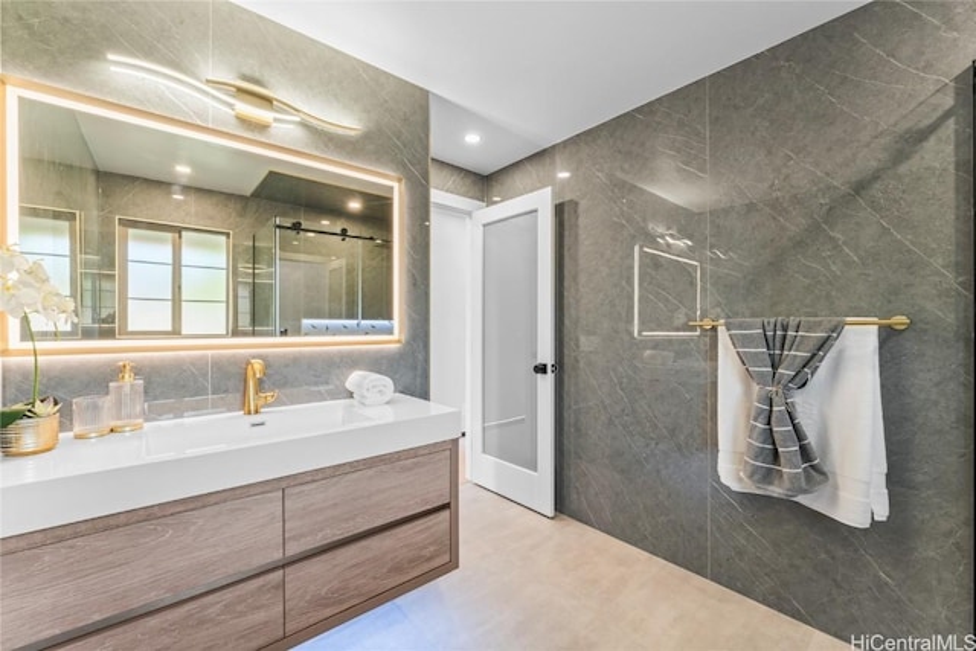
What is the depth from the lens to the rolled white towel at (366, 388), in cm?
185.8
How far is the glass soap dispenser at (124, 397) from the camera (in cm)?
139.9
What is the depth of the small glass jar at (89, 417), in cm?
132.4
